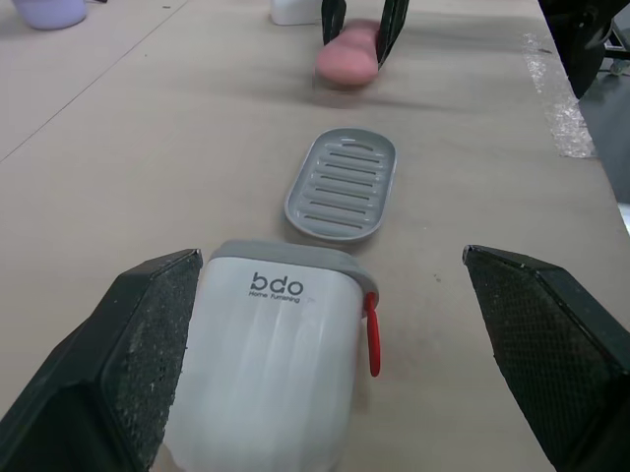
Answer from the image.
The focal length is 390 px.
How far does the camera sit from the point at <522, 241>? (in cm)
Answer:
20.2 centimeters.
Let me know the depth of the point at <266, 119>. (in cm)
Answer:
28.6 centimeters.
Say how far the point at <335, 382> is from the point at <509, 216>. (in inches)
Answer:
5.9 inches.
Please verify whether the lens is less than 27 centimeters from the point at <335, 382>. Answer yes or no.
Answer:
Yes.
